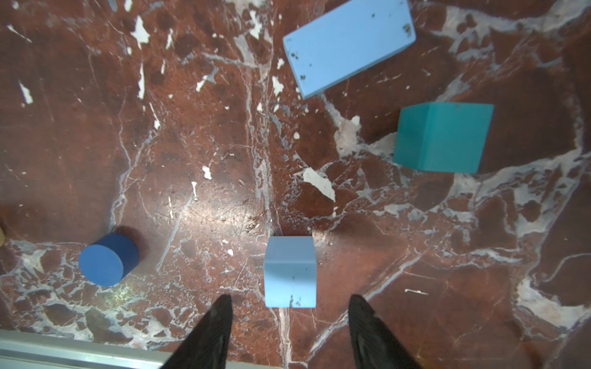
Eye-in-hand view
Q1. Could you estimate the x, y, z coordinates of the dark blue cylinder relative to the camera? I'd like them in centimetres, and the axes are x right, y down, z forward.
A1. -11.7, 4.4, 13.7

